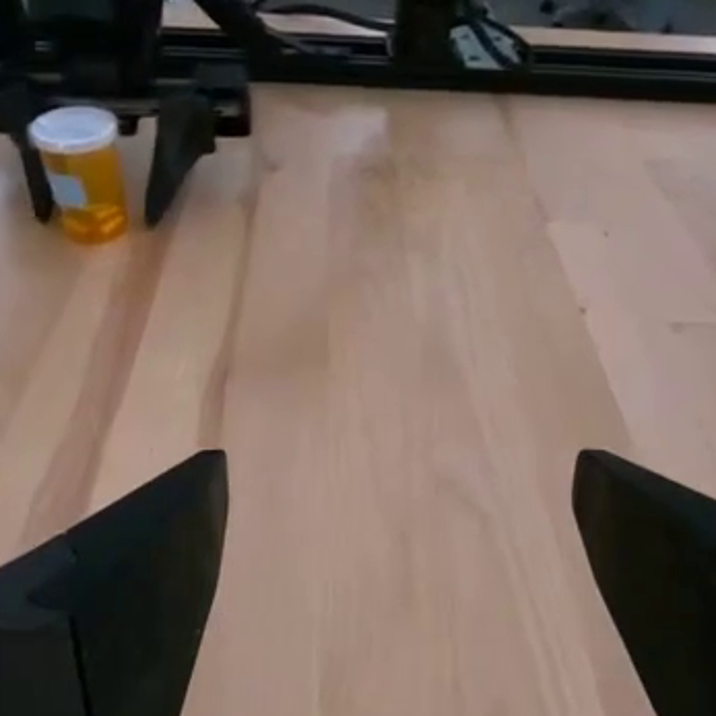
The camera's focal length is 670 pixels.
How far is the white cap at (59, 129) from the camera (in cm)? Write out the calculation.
Physical size ≈ 4.6 cm
Edges: (29, 129), (116, 129)
Size in pixels = 116 − 29 = 87 px
Distance = focal length × physical size ÷ size in pixels = 670 × 4.6 ÷ 87 = 35.4 cm
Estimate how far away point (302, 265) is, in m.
0.391
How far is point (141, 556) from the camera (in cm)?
7.1
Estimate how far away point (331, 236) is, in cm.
41.4
